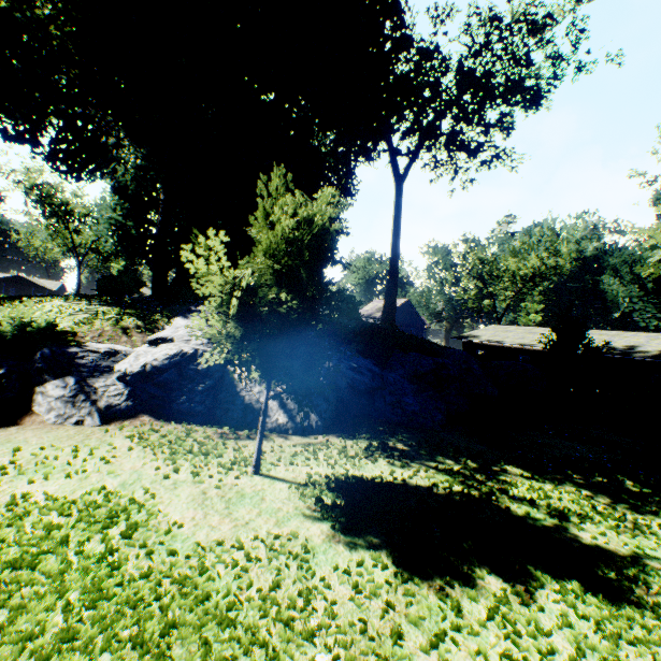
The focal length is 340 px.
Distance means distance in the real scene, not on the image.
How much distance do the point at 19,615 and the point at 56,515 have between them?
1.63 metres

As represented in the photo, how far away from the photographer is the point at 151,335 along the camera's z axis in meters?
10.1

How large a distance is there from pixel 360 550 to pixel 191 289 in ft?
66.6

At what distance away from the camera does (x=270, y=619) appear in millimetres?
2993

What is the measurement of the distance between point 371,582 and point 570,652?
1.84 meters

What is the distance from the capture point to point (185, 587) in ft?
10.8

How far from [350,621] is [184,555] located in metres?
1.88

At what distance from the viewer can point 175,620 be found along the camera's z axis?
9.40ft

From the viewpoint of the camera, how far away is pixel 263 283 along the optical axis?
4.94 meters

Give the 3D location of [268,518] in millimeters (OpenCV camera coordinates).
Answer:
(-836, 2522, 4624)

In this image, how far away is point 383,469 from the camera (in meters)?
6.88

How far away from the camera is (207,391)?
8299 mm

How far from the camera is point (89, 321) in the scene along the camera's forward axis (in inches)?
395

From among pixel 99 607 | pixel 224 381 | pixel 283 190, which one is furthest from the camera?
pixel 224 381

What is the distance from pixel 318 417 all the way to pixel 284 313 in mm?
3992

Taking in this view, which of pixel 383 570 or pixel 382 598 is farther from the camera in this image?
pixel 383 570

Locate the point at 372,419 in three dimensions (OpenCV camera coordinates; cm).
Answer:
(127, 270, 1039)

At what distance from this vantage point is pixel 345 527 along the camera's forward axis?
15.0 feet

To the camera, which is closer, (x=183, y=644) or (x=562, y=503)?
(x=183, y=644)

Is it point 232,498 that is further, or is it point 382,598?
point 232,498

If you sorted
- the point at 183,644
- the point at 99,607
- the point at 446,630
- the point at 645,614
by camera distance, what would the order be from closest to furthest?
the point at 183,644 → the point at 99,607 → the point at 446,630 → the point at 645,614

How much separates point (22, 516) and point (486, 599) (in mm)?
5220

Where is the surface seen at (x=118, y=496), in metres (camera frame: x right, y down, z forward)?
(-2.88, 2.25, 4.71)
